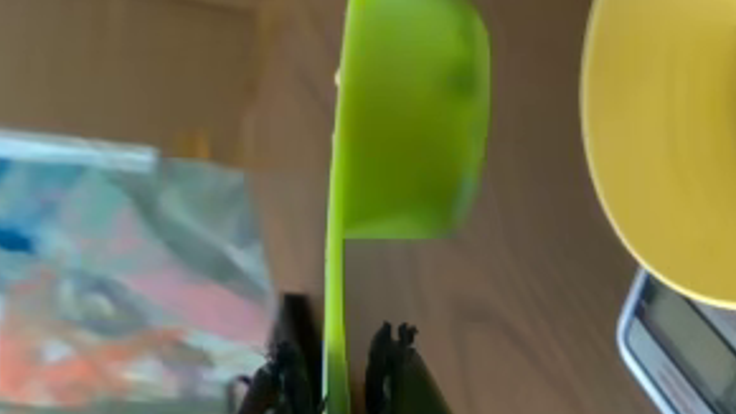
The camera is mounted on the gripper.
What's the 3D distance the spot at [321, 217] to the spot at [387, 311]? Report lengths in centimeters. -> ~16.4 cm
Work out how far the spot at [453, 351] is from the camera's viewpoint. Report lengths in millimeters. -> ~472 mm
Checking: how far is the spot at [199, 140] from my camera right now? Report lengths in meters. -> ~1.036 m
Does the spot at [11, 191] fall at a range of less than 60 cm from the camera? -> no
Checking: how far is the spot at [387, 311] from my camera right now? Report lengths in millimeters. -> ~564 mm
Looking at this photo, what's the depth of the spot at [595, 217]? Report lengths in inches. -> ~14.4 in
